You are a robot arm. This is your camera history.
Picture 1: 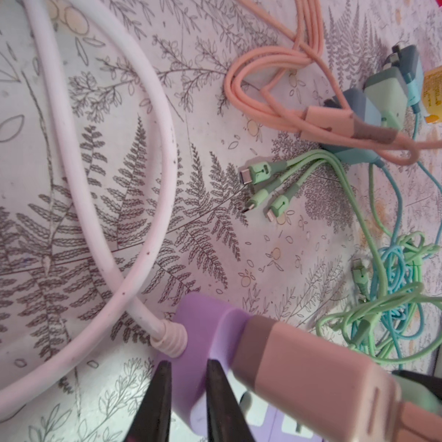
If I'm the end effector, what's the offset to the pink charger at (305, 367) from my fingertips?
4 centimetres to the right, 1 centimetre up and 0 centimetres back
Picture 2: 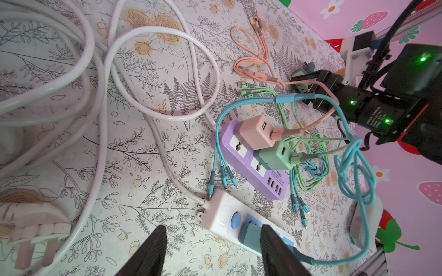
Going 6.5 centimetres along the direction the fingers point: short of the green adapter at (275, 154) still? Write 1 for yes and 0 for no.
1
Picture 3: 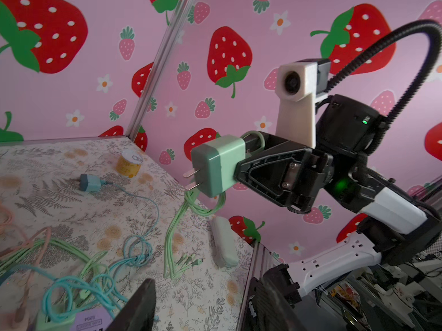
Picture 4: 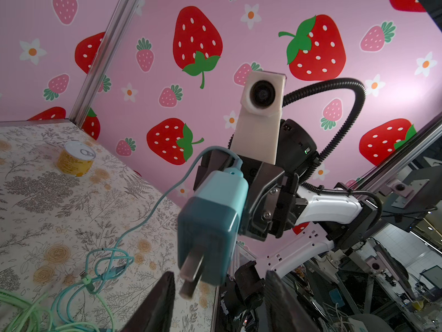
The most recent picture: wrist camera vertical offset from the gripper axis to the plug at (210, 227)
3 centimetres up
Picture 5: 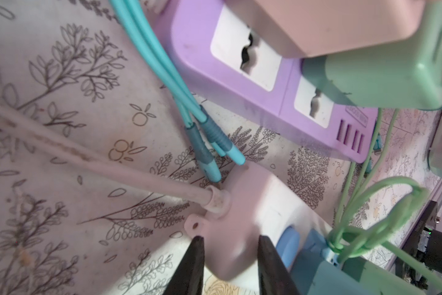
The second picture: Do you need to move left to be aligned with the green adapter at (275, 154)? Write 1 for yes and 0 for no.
0
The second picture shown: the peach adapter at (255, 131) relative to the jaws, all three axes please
6 centimetres to the right, 1 centimetre up and 13 centimetres forward
